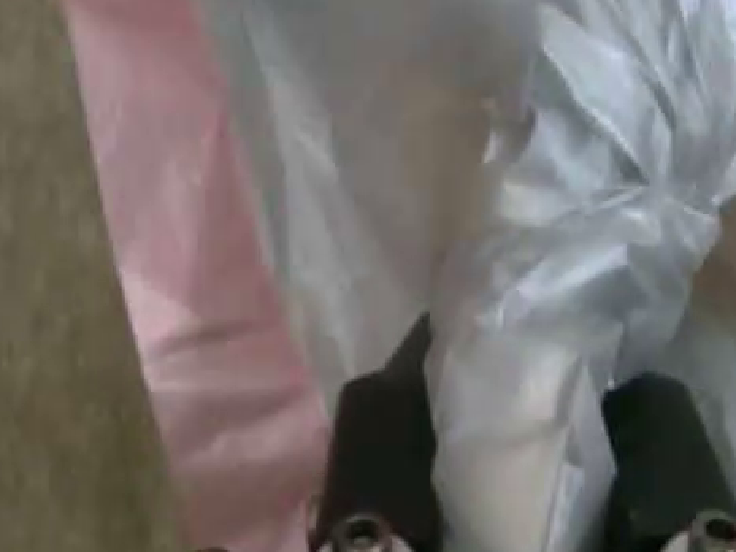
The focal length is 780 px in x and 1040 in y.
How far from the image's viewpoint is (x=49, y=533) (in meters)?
0.328

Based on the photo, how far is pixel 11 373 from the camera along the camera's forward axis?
0.340 m

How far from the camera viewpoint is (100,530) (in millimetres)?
335

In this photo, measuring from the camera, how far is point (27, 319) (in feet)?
1.148

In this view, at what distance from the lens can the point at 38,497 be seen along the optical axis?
0.331 metres
